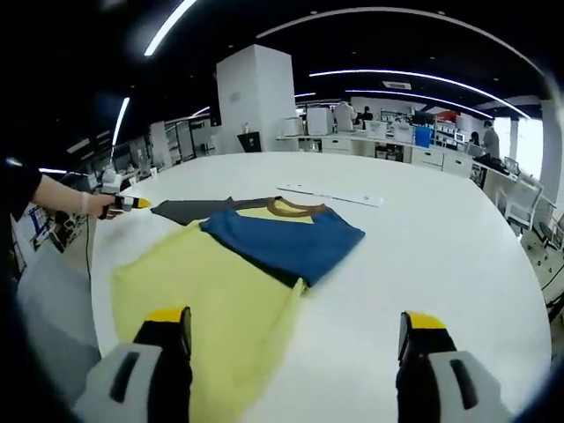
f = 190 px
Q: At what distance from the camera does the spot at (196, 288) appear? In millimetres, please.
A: 219 millimetres
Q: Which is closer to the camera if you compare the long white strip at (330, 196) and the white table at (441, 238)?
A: the white table
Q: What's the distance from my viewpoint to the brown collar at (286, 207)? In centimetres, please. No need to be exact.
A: 41 centimetres
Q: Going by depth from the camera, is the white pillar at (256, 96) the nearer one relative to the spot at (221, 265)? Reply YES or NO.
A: NO
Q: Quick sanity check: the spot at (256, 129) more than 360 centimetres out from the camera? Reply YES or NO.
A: NO
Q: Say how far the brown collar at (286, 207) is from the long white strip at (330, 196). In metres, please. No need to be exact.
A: 0.12 metres
